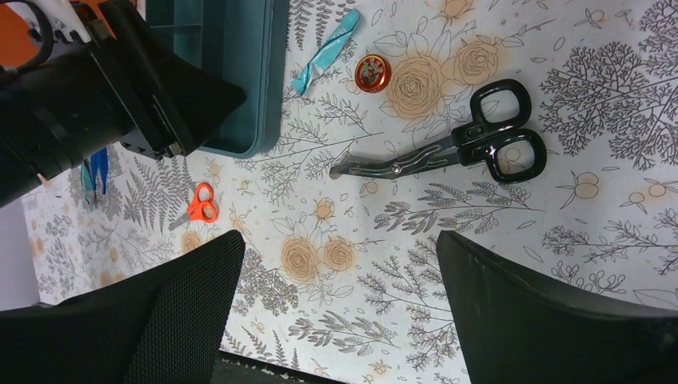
- Euclidean distance to the small red balm tin @ (372, 70) from fingertips: 6 inches
- required lateral move for the black scissors @ (481, 136): Right
- forward gripper travel left to the black scissors @ (481, 136): 3 inches
